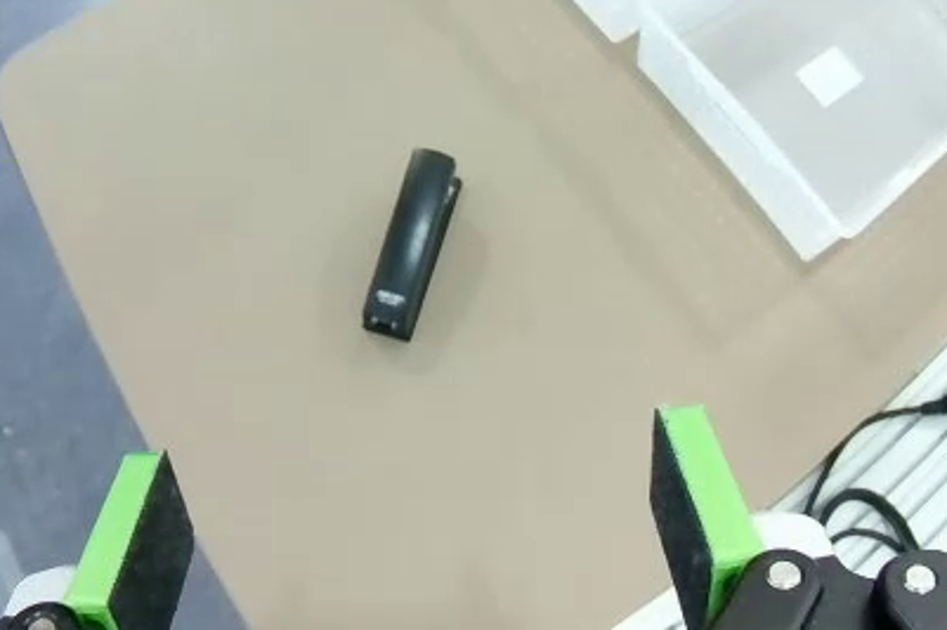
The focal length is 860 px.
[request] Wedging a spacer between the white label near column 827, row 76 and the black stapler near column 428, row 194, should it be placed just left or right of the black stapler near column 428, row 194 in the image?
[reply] right
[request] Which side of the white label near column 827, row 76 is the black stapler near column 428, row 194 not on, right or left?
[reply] right
